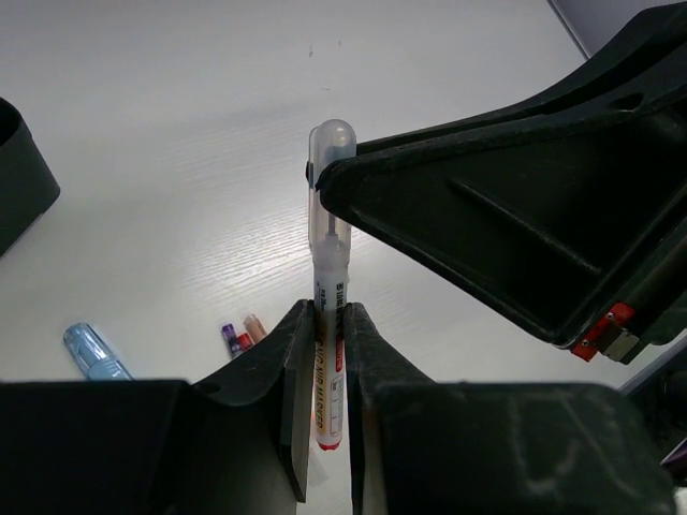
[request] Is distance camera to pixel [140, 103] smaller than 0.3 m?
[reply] no
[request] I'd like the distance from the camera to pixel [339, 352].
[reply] roughly 0.151 m
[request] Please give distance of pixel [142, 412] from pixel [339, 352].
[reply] roughly 0.120 m
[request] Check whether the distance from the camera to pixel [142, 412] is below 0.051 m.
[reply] yes
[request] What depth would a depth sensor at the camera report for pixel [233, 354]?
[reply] roughly 0.356 m
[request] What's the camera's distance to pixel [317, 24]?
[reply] roughly 0.514 m
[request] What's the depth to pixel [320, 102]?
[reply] roughly 0.477 m
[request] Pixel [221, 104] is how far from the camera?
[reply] roughly 0.437 m
